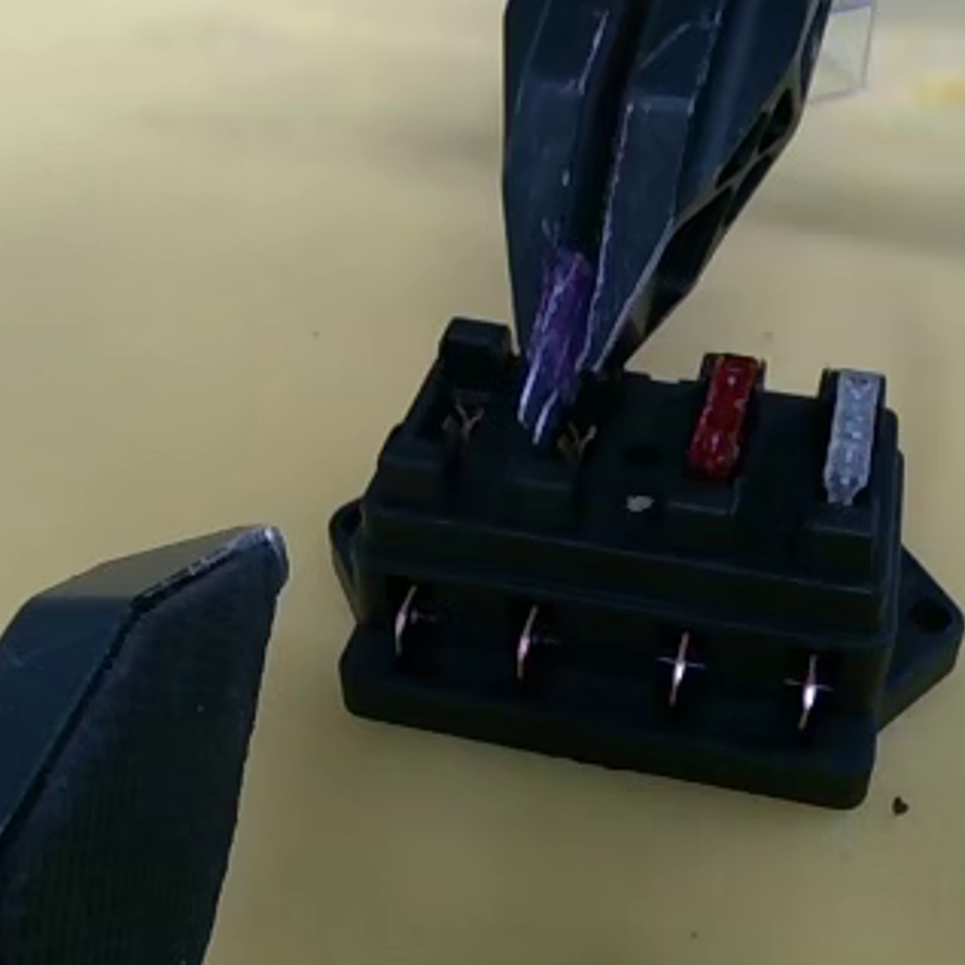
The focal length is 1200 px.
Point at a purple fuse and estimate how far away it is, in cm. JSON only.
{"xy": [558, 330], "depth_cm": 13.0}
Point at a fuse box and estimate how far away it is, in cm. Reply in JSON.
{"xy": [640, 579], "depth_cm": 13.5}
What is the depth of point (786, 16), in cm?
12.3
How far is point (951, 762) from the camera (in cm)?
14.8
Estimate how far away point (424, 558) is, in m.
0.140
